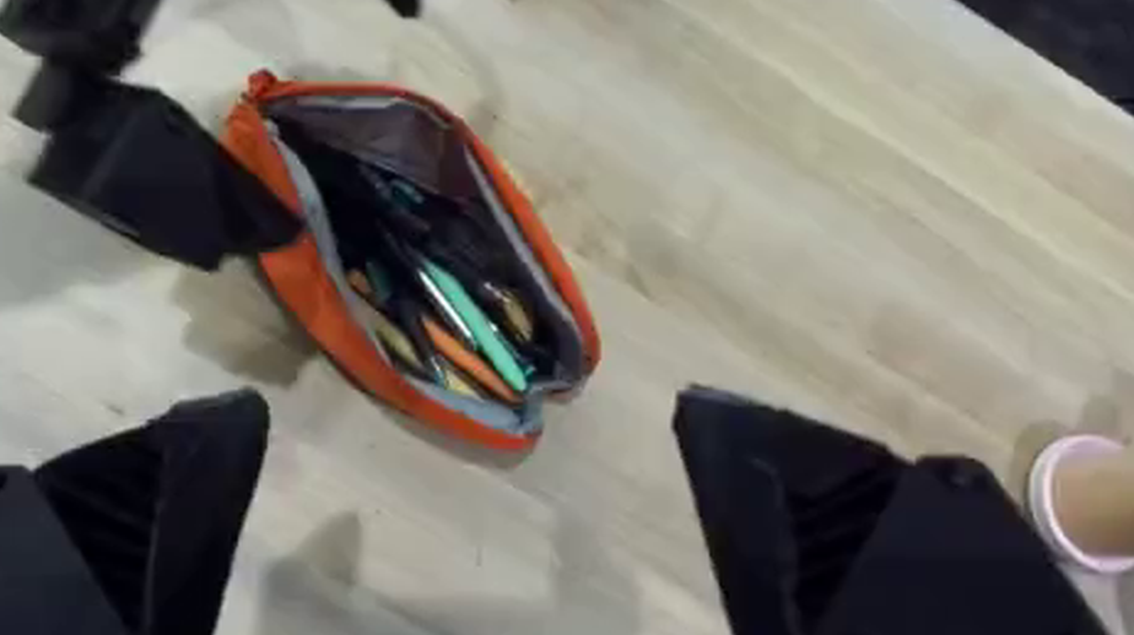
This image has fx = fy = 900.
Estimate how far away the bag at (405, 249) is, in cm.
44.2
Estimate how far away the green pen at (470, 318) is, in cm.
46.1
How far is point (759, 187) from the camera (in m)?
0.556
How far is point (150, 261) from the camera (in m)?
0.479
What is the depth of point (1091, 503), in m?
0.497
